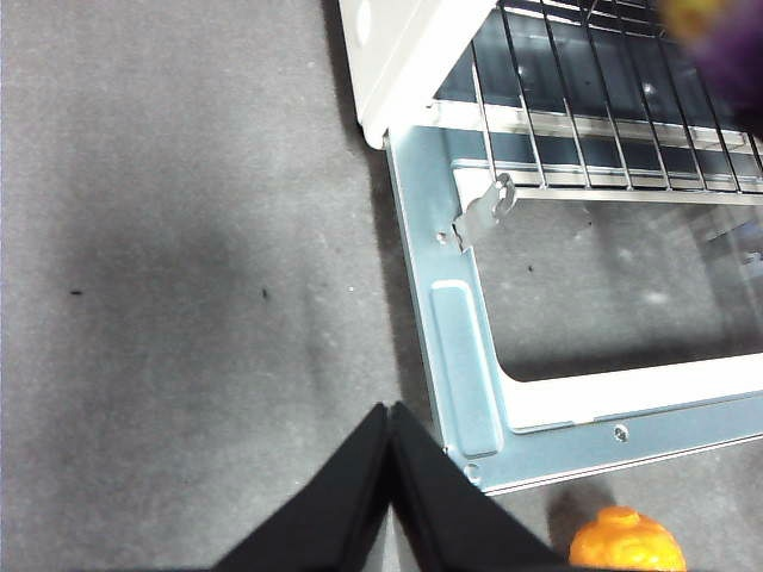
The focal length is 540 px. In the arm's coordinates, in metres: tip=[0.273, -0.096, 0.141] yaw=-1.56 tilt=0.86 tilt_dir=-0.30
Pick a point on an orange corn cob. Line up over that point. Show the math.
Orange corn cob: at (626, 541)
Going straight down, the gripper lands at: (298, 476)
Gap right in the image ~ 0.132 m
Gap up in the image ~ -0.024 m
Image right, in the arm's axes = (cos(yaw), sin(yaw)) = (cos(-1.56), sin(-1.56)) = (0.011, -1.000)
Image up, in the arm's axes = (-sin(yaw), cos(yaw)) = (1.000, 0.011)
Move = gap right * image right + gap up * image up = 0.132 * (0.011, -1.000) + (-0.024) * (1.000, 0.011) = (-0.023, -0.132) m
Target = tip + move = (0.273, -0.096) + (-0.023, -0.132) = (0.250, -0.228) m
Length of the move = sqrt((-0.023)**2 + (-0.132)**2) = 0.134 m
Lined up to begin with (within 0.02 m)? 0.134 >= 0.02, so no
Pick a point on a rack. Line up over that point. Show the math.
Rack: at (607, 118)
Going straight down, the gripper lands at: (298, 476)
Gap right in the image ~ 0.156 m
Gap up in the image ~ 0.195 m
Image right, in the arm's axes = (cos(yaw), sin(yaw)) = (cos(-1.56), sin(-1.56)) = (0.011, -1.000)
Image up, in the arm's axes = (-sin(yaw), cos(yaw)) = (1.000, 0.011)
Move = gap right * image right + gap up * image up = 0.156 * (0.011, -1.000) + 0.195 * (1.000, 0.011) = (0.197, -0.154) m
Target = tip + move = (0.273, -0.096) + (0.197, -0.154) = (0.470, -0.250) m
Length of the move = sqrt(0.197**2 + (-0.154)**2) = 0.250 m
Lined up to begin with (within 0.02 m)? 0.250 >= 0.02, so no
